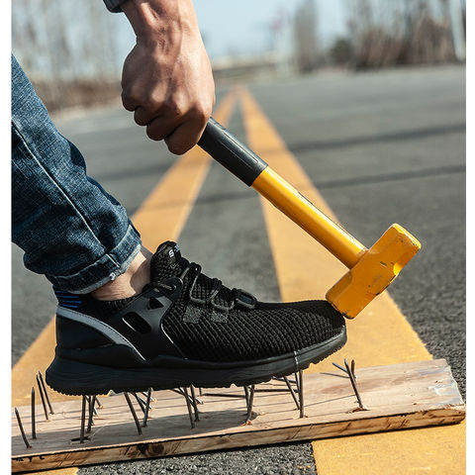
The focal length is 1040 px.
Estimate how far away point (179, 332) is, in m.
1.041
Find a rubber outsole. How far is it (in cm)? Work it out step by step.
Location: (182, 377)
Edges: (48, 383), (345, 341)
Apparent span = sqrt((345 - 48)^2 + (383 - 341)^2) = 300 px
True span ≈ 29.9 cm
Depth = focal length * true span / apparent span = 1040 * 29.9 / 300 = 103.7 cm
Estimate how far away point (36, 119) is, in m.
0.977
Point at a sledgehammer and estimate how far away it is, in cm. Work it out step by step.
Location: (319, 225)
Edges: (204, 132), (388, 284)
Apparent span = sqrt((388 - 204)^2 + (284 - 132)^2) = 239 px
True span ≈ 23.7 cm
Depth = focal length * true span / apparent span = 1040 * 23.7 / 239 = 103.1 cm
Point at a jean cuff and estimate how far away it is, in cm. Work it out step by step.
Location: (102, 266)
Edges: (61, 289), (141, 241)
Apparent span = sqrt((141 - 61)^2 + (289 - 241)^2) = 93 px
True span ≈ 9.0 cm
Depth = focal length * true span / apparent span = 1040 * 9.0 / 93 = 100.6 cm
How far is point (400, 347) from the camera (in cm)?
118.6
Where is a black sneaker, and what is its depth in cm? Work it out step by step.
Location: (186, 333)
Edges: (58, 342), (343, 328)
Apparent span = sqrt((343 - 58)^2 + (342 - 328)^2) = 285 px
True span ≈ 28.6 cm
Depth = focal length * true span / apparent span = 1040 * 28.6 / 285 = 104.4 cm
